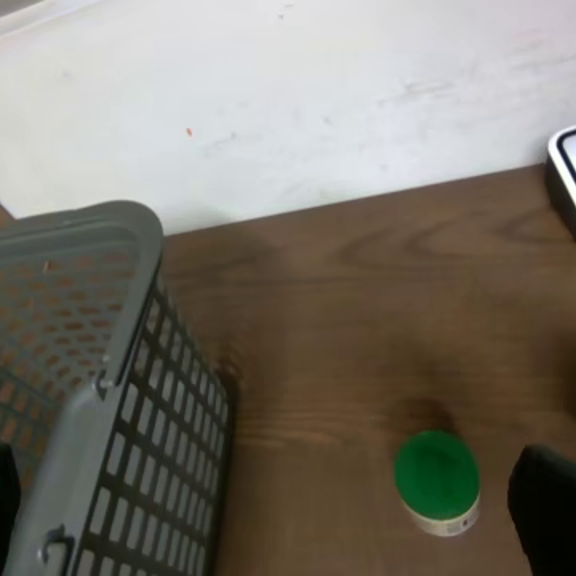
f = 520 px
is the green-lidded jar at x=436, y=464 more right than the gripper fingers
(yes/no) Yes
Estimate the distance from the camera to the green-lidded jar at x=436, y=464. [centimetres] 41.4 cm
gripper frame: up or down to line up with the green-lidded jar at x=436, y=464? Down
